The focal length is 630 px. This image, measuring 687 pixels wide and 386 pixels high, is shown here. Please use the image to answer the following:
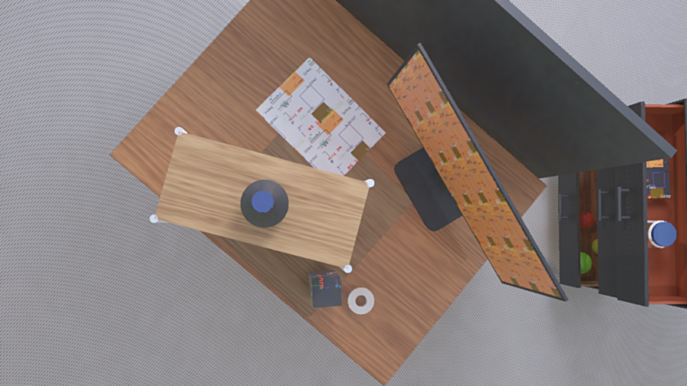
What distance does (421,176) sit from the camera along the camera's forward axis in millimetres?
1747

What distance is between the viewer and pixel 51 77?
8.140 ft

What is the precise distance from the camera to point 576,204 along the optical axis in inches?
92.02

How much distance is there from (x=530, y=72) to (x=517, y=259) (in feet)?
1.384

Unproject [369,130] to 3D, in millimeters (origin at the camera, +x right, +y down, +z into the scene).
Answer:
(73, -173, 1748)

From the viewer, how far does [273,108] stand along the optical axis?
172.4cm

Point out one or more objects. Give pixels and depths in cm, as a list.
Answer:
- bottle (264, 203): 87.5 cm
- monitor (462, 180): 149.3 cm

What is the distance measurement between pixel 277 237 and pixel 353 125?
25.56 inches

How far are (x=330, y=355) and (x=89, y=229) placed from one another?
42.50 inches

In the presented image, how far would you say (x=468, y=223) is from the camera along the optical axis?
1.645m

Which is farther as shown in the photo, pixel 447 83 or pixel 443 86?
pixel 447 83

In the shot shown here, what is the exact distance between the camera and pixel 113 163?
249.1cm

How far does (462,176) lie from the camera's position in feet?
4.847

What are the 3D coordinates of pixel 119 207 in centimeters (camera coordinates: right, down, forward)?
(-88.2, 5.6, 248.6)

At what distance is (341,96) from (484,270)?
47.79 inches

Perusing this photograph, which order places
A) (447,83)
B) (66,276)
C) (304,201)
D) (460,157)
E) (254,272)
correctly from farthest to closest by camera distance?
(66,276)
(447,83)
(254,272)
(460,157)
(304,201)

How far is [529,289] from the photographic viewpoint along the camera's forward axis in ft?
4.827

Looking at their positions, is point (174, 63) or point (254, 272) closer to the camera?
point (254, 272)
